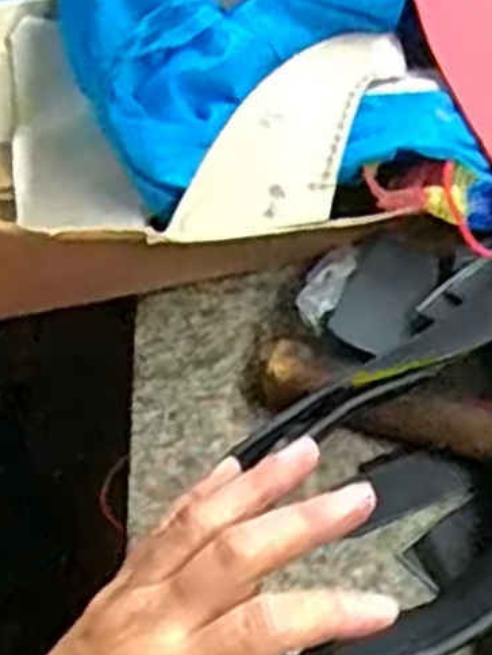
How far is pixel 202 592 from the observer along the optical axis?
33.7 cm

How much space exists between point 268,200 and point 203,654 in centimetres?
23.8

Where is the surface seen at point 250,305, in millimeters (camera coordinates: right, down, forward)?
(3, -11, 560)

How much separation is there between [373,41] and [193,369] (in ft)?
0.638

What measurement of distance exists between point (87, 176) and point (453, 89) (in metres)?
0.195

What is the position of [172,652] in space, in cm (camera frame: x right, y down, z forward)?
(-2.3, 10.0, 32.5)

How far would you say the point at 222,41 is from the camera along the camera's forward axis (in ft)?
1.718

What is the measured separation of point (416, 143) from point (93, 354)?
32.1cm

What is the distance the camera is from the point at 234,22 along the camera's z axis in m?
0.532

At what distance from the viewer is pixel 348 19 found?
559 mm

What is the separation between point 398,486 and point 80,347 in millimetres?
316

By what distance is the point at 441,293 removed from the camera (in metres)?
0.512

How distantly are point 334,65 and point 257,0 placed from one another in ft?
0.163

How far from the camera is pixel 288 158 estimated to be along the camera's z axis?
0.511 m

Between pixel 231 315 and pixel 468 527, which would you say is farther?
pixel 231 315

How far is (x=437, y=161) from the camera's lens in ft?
1.656

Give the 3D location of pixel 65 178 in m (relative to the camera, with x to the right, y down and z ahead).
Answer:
(-0.095, -0.078, 0.578)

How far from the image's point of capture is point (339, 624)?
326 mm

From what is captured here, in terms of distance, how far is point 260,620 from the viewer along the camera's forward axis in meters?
0.321
